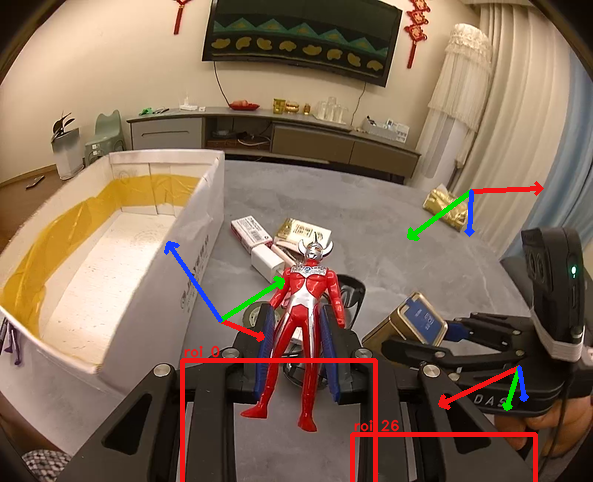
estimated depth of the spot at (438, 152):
5 ft.
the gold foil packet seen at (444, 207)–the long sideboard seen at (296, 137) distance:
4 ft.
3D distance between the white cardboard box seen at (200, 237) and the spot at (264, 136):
5 ft.
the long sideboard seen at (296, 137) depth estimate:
5 ft.
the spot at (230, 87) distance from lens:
5 ft.
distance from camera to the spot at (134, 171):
1 ft.
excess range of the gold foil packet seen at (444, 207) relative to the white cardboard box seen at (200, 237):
1 ft.
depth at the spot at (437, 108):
4 ft.
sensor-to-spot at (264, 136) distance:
5 ft.
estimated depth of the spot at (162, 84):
4 ft.
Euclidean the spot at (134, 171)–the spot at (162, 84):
6 ft.
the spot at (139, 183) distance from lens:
1 ft.
